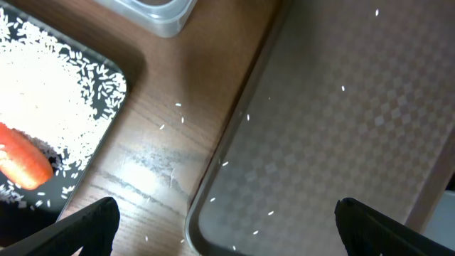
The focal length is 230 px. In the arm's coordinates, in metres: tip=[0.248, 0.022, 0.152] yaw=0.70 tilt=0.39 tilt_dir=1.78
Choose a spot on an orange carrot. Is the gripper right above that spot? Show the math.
Orange carrot: at (25, 160)
Where the gripper would land: (200, 143)
Offset right in the picture ≈ -0.158 m
Offset up in the picture ≈ -0.009 m
Picture right, in the arm's axes = (cos(yaw), sin(yaw)) = (cos(0.70), sin(0.70)) = (0.765, 0.644)
Picture up, in the arm's axes = (-sin(yaw), cos(yaw)) = (-0.644, 0.765)
Move = offset right × picture right + offset up × picture up = -0.158 × (0.765, 0.644) + (-0.009) × (-0.644, 0.765) = (-0.115, -0.109) m
New position = tip + move = (0.248, 0.022) + (-0.115, -0.109) = (0.133, -0.087) m
Length of the move = √((-0.115)² + (-0.109)²) = 0.158 m
Lined up (within 0.02 m)? 0.158 ≥ 0.02, so no
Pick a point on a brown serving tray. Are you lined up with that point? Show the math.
Brown serving tray: at (341, 142)
Where the gripper would land: (200, 143)
Offset right in the picture ≈ 0.170 m
Offset up in the picture ≈ -0.003 m
Picture right, in the arm's axes = (cos(yaw), sin(yaw)) = (cos(0.70), sin(0.70)) = (0.765, 0.644)
Picture up, in the arm's axes = (-sin(yaw), cos(yaw)) = (-0.644, 0.765)
Move = offset right × picture right + offset up × picture up = 0.170 × (0.765, 0.644) + (-0.003) × (-0.644, 0.765) = (0.132, 0.107) m
New position = tip + move = (0.248, 0.022) + (0.132, 0.107) = (0.380, 0.129) m
Length of the move = √(0.132² + 0.107²) = 0.170 m
Lined up (within 0.02 m)? 0.170 ≥ 0.02, so no
